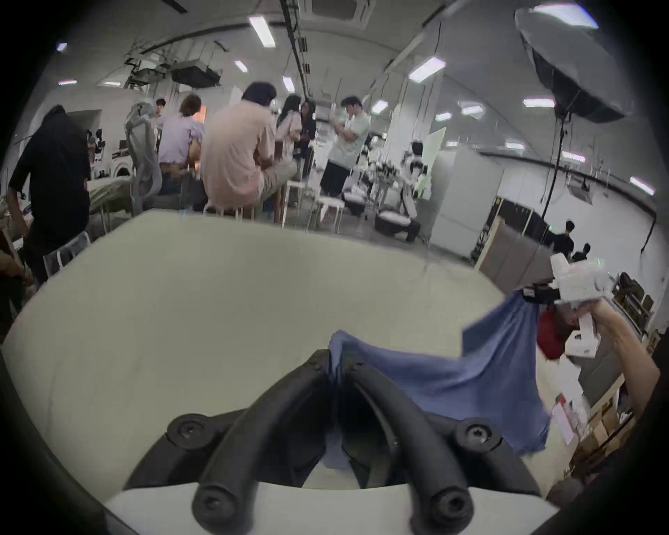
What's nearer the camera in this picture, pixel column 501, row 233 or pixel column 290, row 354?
pixel column 290, row 354
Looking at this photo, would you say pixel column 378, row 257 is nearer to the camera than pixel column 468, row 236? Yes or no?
Yes.
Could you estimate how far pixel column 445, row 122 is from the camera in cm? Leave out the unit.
478.8
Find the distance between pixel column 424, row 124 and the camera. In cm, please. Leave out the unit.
430.9
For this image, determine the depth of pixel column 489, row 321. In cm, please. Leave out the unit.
41.9
